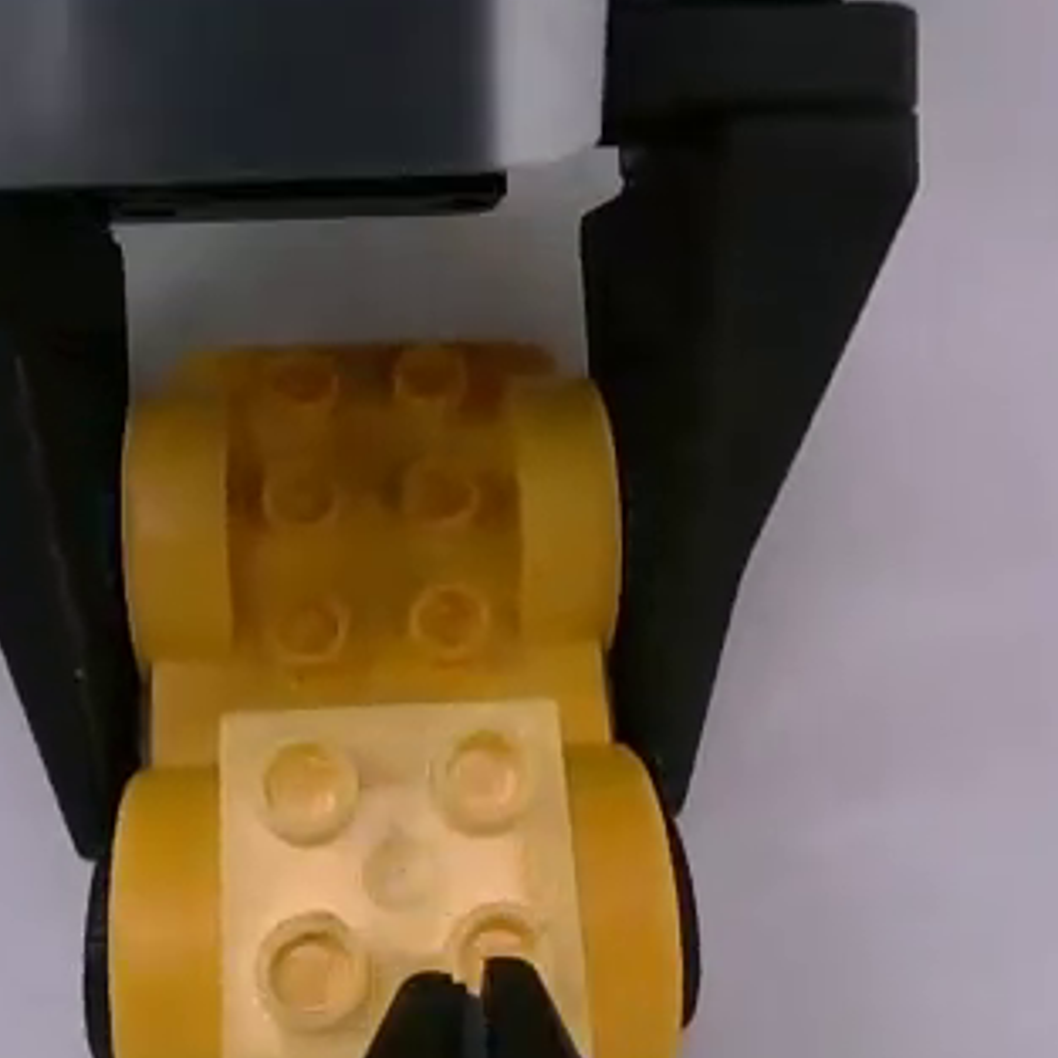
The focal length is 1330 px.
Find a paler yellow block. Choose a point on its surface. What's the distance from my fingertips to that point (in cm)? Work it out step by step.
Where the fingertips would meet: pixel (466, 1042), depth: about 9.5 cm
Paler yellow block: pixel (390, 792), depth: about 12.3 cm
Ahead = object depth - fingertip depth = 12.3 - 9.5 = 2.8 cm
Right of the fingertips: about -0.7 cm
Down from the fingertips: about -1.3 cm
Distance = sqrt(ahead^2 + right^2 + down^2) = sqrt(2.8^2 + (-0.7)^2 + (-1.3)^2) = 3.2 cm
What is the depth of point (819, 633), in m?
0.177
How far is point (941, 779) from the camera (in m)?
0.169
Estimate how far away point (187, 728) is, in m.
0.136
